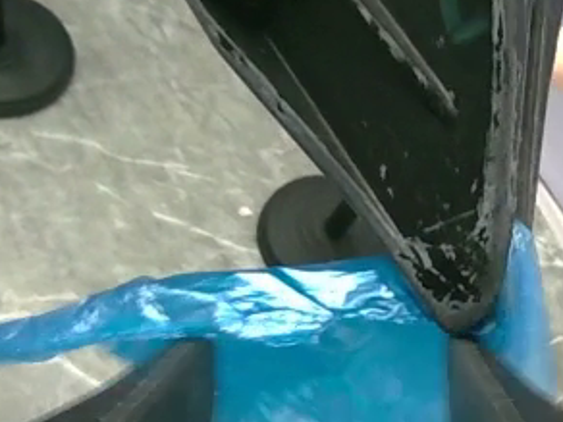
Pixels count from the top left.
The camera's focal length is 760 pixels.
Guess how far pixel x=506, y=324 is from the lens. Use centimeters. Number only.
13.0
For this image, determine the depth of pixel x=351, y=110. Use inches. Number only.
5.5
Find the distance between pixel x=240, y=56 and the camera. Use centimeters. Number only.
14.4
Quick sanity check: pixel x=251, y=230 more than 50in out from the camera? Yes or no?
no
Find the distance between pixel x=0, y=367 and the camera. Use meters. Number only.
0.478
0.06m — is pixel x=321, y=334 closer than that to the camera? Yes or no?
no
